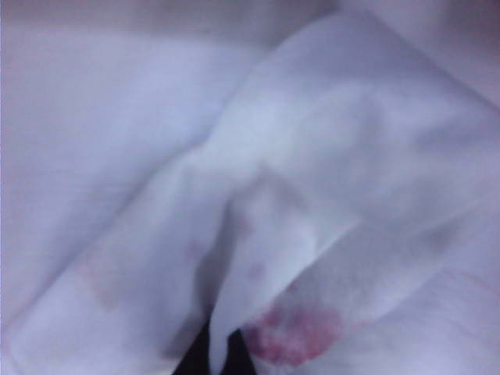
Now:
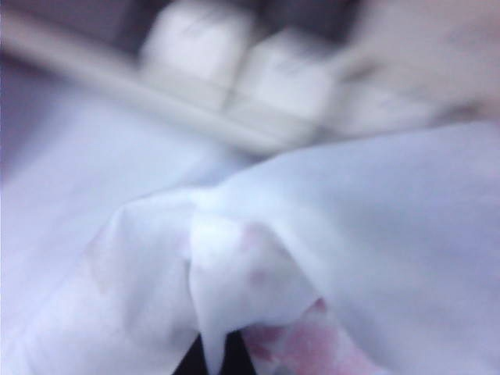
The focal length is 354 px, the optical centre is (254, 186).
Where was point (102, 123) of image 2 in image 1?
out of view
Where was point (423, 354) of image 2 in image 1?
out of view
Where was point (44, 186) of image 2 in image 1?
out of view
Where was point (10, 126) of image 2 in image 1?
out of view
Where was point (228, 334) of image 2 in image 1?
on the gripper
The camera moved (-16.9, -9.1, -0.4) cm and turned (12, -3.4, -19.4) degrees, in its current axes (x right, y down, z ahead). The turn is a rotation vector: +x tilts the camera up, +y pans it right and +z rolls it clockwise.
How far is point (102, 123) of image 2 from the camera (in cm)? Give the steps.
Same point in image 1: out of view, so can't triangulate
Estimated depth ≈ 12.2 cm
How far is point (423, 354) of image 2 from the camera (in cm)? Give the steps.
Same point in image 1: out of view, so can't triangulate
Estimated depth ≈ 10.9 cm
